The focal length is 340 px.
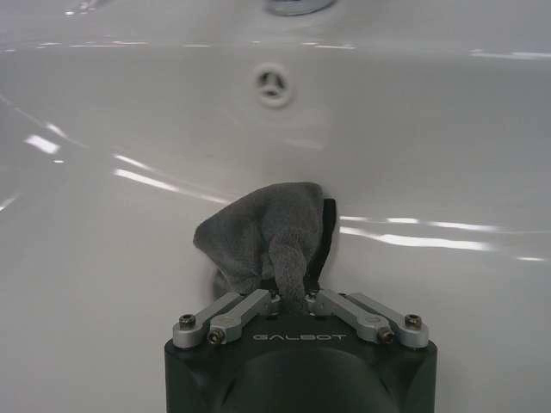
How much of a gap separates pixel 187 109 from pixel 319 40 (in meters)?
0.111

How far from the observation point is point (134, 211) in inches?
11.67

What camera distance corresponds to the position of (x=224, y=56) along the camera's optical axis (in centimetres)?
21.7

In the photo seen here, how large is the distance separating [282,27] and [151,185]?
6.76 inches

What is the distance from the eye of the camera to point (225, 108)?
23.8 cm

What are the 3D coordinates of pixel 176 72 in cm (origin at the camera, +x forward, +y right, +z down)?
(23.8, -6.7, -9.7)

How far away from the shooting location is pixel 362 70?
18.9 centimetres

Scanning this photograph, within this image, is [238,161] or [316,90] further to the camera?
[238,161]

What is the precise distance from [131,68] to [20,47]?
109 millimetres

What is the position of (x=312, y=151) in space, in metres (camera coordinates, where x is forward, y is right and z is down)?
(0.227, 0.027, -0.039)

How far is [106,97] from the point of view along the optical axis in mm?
277

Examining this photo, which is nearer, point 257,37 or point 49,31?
point 257,37

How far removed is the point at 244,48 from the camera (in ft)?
0.687

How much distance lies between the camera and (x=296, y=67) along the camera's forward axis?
202mm

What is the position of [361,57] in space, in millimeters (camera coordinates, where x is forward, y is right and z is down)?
(186, 50, -85)

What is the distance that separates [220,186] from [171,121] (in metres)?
0.064

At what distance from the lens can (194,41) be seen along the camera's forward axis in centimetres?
22.3

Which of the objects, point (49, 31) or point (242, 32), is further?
point (49, 31)

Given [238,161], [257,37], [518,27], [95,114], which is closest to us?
[518,27]

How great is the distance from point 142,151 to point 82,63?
0.266 feet

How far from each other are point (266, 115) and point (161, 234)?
0.441 feet

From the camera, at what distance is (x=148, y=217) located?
29.2 centimetres

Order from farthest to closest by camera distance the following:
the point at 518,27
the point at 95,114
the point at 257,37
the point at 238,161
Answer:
the point at 95,114, the point at 238,161, the point at 257,37, the point at 518,27
